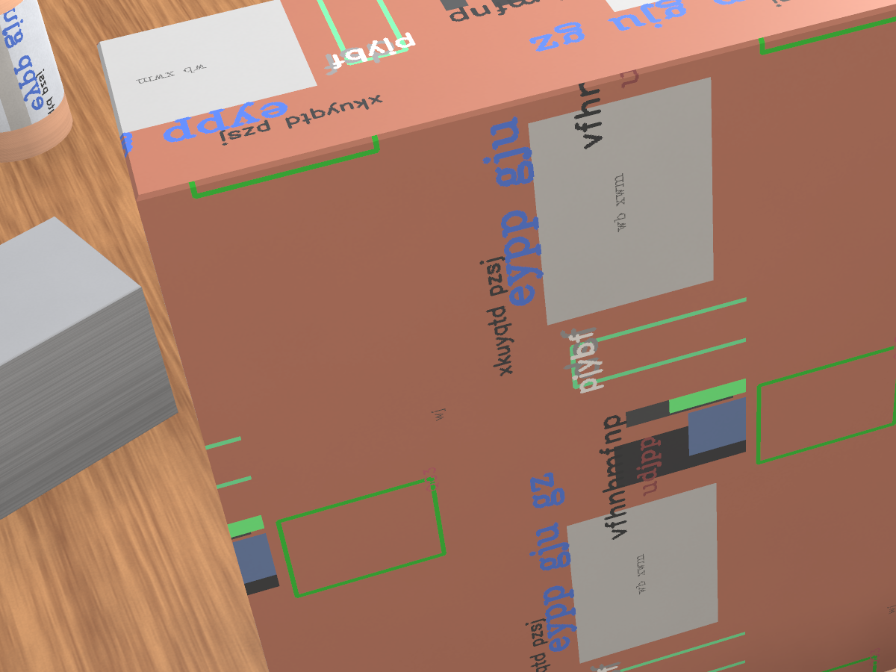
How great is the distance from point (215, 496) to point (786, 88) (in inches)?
10.99

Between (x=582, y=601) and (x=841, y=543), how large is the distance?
7.0 cm

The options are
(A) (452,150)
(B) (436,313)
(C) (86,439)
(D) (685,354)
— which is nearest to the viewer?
(A) (452,150)

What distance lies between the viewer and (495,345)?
0.363m

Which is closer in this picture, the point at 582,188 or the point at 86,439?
the point at 582,188

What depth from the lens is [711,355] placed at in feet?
1.255

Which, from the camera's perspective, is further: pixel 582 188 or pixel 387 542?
pixel 387 542

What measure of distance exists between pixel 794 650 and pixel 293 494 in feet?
0.526

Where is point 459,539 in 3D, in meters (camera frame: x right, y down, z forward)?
(0.003, 0.047, 0.396)

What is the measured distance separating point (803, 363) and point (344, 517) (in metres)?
0.110

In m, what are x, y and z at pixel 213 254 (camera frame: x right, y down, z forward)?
(-0.045, -0.016, 0.329)

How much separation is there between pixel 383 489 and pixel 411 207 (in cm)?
7.4

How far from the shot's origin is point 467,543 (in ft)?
1.305

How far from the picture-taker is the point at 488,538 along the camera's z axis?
1.309 ft

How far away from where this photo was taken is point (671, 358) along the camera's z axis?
380 mm

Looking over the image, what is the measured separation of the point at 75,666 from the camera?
512mm

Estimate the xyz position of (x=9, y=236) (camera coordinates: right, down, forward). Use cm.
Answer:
(-17.5, -4.0, 68.4)

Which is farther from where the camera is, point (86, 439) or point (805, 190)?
point (86, 439)

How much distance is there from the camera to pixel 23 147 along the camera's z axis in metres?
0.721

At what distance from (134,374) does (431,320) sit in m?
0.240

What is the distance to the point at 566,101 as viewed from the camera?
0.330 meters

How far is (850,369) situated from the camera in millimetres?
398

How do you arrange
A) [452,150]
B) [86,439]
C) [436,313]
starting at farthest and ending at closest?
[86,439], [436,313], [452,150]
